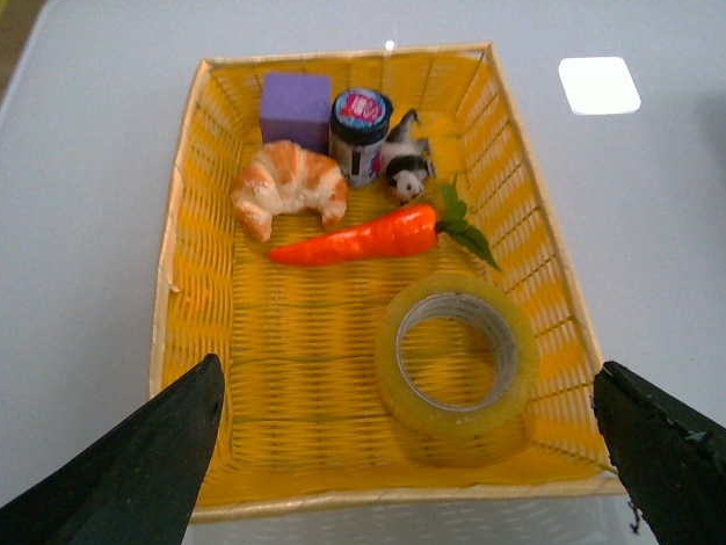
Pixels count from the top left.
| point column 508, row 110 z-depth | 394 mm |
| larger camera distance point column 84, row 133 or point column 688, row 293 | Point column 84, row 133 |
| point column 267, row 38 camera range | 546 mm |
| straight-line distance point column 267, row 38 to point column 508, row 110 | 314 mm |
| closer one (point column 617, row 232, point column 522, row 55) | Point column 617, row 232 |
